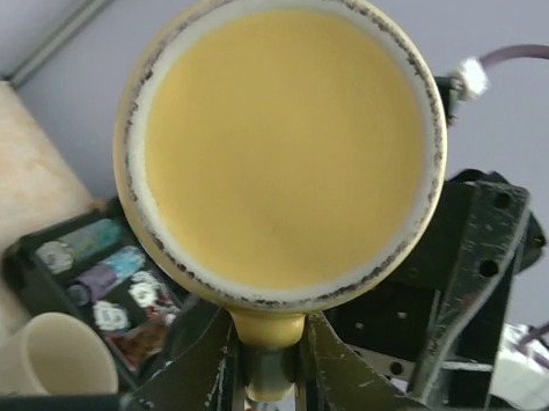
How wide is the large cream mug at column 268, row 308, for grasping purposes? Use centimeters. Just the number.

5.6

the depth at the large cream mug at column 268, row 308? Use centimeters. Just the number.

9.0

